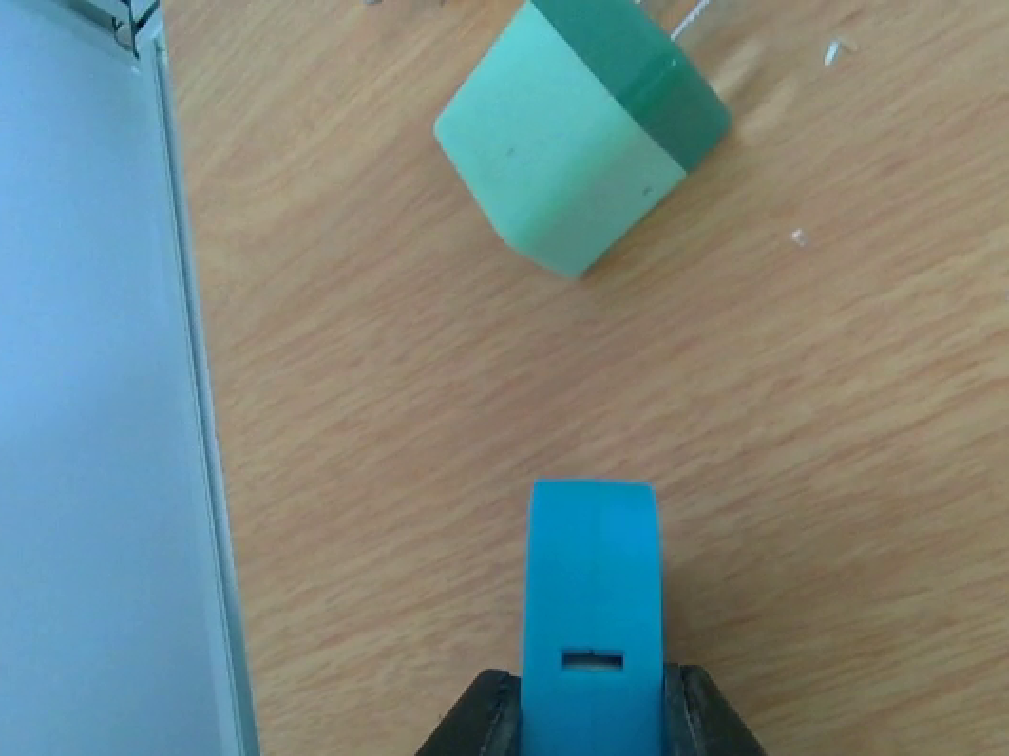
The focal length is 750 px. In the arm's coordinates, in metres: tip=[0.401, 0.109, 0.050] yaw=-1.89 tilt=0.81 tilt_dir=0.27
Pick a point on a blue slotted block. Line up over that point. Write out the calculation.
Blue slotted block: pixel (595, 567)
Spot straight below the gripper: (593, 709)
Gap right in the image: about 0.006 m
Gap up in the image: about 0.018 m
Image right, in the arm's axes = (cos(yaw), sin(yaw)) = (cos(-1.89), sin(-1.89)) = (-0.314, -0.949)
Image up, in the arm's axes = (-sin(yaw), cos(yaw)) = (0.949, -0.314)
Move = gap right * image right + gap up * image up = 0.006 * (-0.314, -0.949) + 0.018 * (0.949, -0.314) = (0.015, -0.011) m
Goal = tip + move = (0.401, 0.109) + (0.015, -0.011) = (0.416, 0.098) m
Distance to move = sqrt(0.015^2 + (-0.011)^2) = 0.019 m
Already lined up (within 0.02 m)? 0.019 < 0.02, so yes
